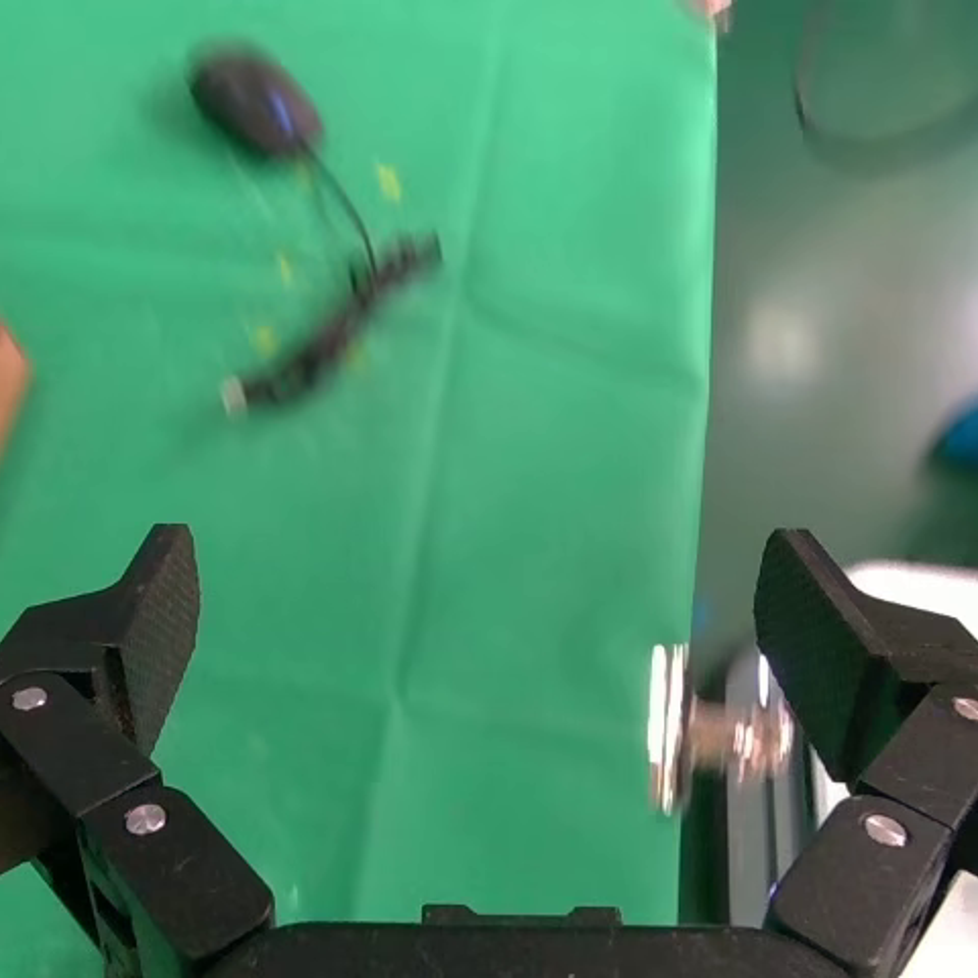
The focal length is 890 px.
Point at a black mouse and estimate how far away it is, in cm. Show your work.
Location: (251, 100)
Opposite edges: (199, 58), (312, 146)
Span in the image = sqrt((312 - 199)^2 + (146 - 58)^2) = 143 px
Actual span: about 9.7 cm
Depth = focal length * actual span / span in the image = 890 * 9.7 / 143 = 60.4 cm
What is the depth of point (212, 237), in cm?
56.3
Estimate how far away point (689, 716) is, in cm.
45.2
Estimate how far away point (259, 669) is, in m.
0.447
